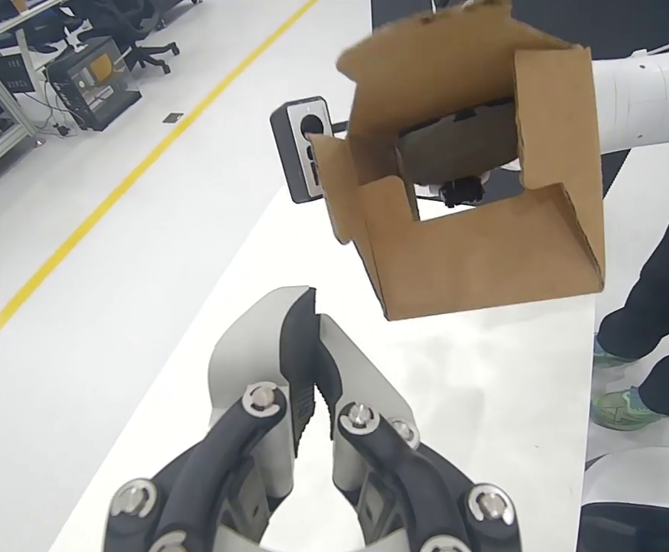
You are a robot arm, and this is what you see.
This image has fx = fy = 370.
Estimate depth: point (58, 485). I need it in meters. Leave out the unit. 1.080
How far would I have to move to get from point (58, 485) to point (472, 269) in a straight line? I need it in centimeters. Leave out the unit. 153.9
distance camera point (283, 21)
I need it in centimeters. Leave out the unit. 328.6
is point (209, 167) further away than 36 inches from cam Yes.
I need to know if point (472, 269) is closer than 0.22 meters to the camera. Yes.
